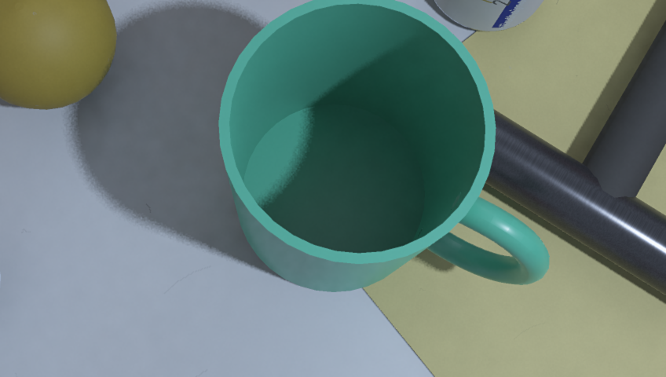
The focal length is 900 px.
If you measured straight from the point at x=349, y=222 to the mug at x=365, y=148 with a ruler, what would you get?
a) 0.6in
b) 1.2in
b

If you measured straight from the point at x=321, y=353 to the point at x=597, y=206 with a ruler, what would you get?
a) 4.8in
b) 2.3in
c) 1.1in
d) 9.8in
a

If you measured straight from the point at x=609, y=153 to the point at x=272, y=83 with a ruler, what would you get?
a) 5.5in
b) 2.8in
a

